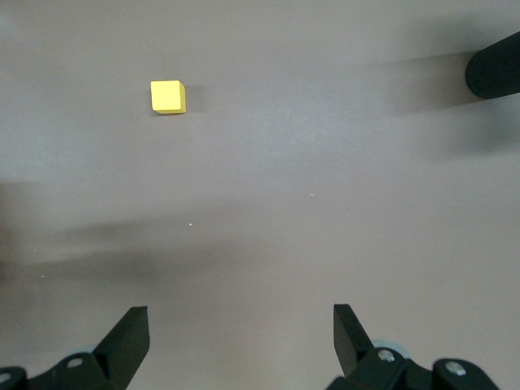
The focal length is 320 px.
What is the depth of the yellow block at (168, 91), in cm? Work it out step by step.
Real size ~ 5.4 cm
Endpoints: (168, 80), (168, 113)
Size in pixels = 113 - 80 = 33 px
Distance = focal length * real size / size in pixels = 320 * 5.4 / 33 = 52.4 cm
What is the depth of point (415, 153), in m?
0.61
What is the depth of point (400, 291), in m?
0.64
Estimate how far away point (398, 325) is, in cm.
65.2
